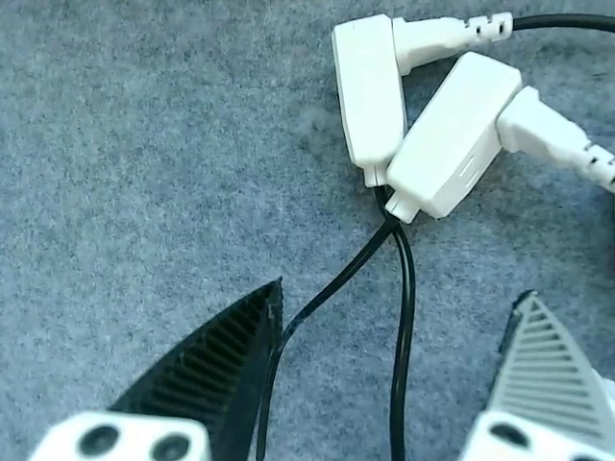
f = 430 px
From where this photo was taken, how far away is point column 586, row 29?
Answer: 14.5 centimeters
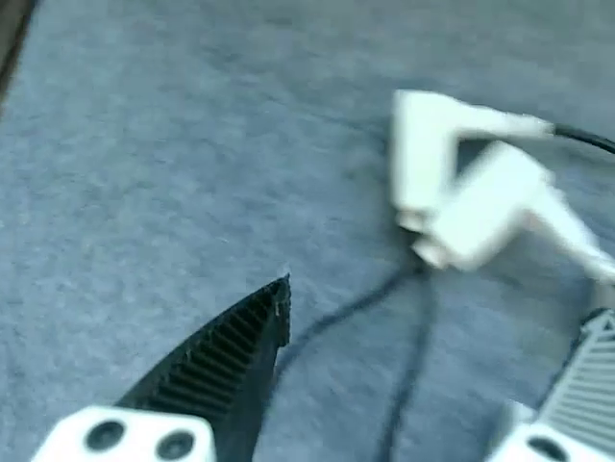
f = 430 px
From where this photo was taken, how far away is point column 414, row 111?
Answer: 18.5 centimeters
